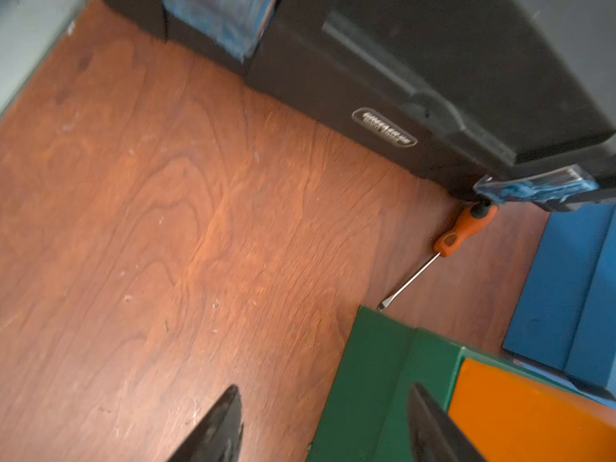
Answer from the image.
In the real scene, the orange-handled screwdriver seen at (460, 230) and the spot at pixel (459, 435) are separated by 28.7 cm, point to point.
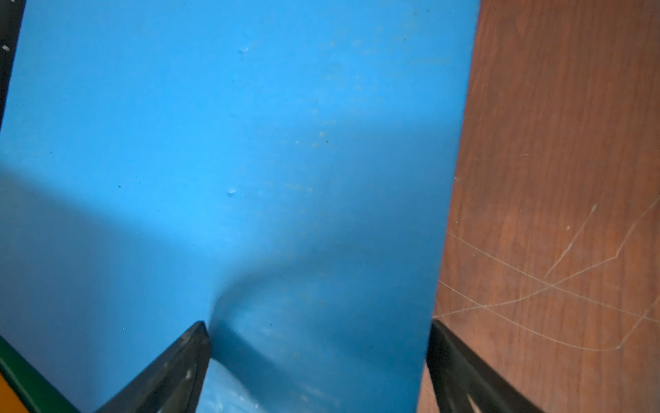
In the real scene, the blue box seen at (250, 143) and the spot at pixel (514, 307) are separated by 19.1 cm, point to point.
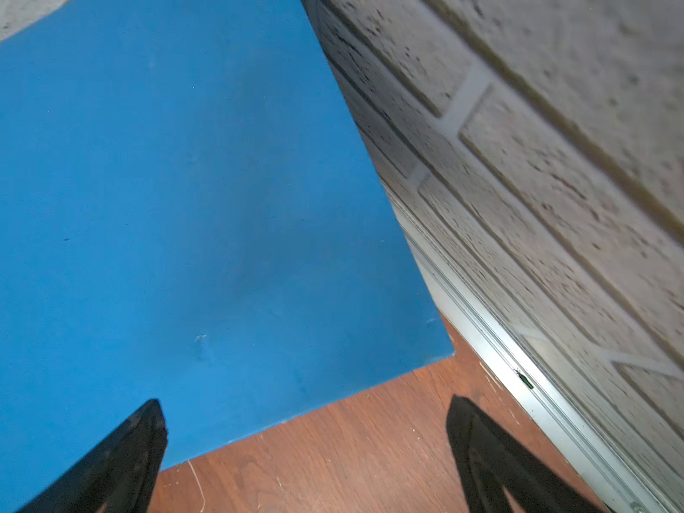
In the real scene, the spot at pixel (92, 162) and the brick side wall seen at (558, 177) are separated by 21.1 cm, point to point.
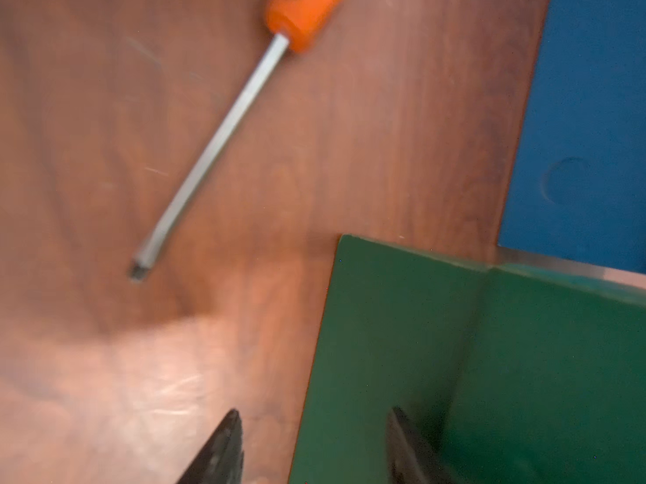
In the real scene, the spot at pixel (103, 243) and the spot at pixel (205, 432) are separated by 8.9 cm, point to point.
